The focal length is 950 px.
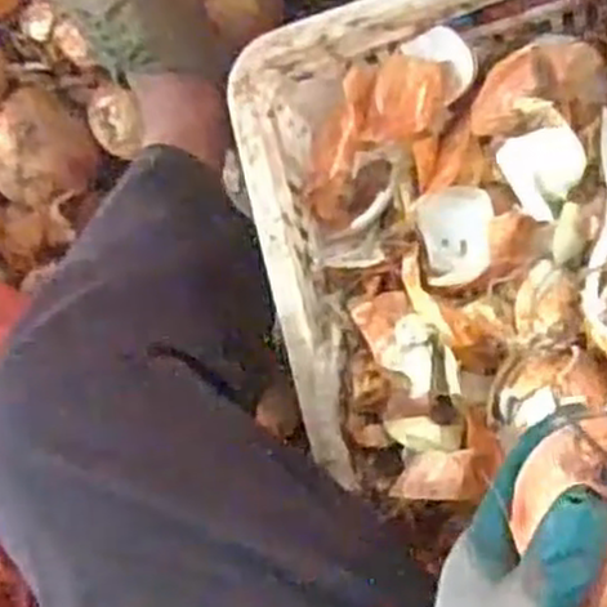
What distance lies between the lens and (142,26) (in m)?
0.805

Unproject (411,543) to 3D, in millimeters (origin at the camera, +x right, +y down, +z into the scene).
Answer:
(63, 140, 539)

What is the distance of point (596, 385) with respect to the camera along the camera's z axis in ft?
1.630

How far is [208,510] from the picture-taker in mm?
504

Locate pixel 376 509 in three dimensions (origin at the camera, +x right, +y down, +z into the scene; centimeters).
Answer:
(4.3, 12.1, 54.7)

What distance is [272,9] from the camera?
88.0 cm

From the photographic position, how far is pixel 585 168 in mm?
572

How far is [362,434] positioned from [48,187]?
0.477 metres

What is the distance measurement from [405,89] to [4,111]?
436 millimetres

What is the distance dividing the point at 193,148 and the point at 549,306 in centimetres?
38.1

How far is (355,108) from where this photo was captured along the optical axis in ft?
2.093

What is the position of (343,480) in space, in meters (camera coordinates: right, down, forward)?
(0.025, 0.107, 0.567)

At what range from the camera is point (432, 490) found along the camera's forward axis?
21.04 inches

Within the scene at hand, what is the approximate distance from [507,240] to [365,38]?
0.513 ft

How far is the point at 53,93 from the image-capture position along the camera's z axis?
0.919 metres

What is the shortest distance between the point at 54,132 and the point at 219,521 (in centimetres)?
52.7

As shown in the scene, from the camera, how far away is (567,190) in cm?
57.4
